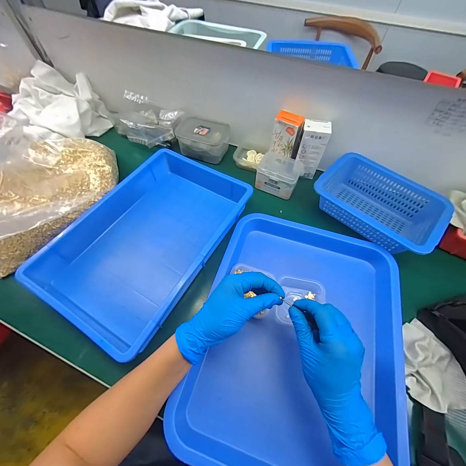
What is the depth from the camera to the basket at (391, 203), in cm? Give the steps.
Edge pixels: (319, 177), (441, 237)
True size across the view ≈ 28.5 cm
Size in pixels = √((441 - 319)² + (237 - 177)²) = 136 px
Focal length ≈ 220 px
Distance = focal length · true size / size in pixels = 220 · 28.5 / 136 = 46.1 cm
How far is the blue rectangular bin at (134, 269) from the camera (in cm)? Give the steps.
Edge pixels: (201, 164), (71, 323)
True size across the view ≈ 40.1 cm
Size in pixels = √((201 - 71)² + (323 - 164)²) = 205 px
Distance = focal length · true size / size in pixels = 220 · 40.1 / 205 = 43.0 cm
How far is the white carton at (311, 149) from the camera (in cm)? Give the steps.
Edge pixels: (319, 120), (306, 178)
True size across the view ≈ 13.4 cm
Size in pixels = √((319 - 306)² + (178 - 120)²) = 59 px
Distance = focal length · true size / size in pixels = 220 · 13.4 / 59 = 50.0 cm
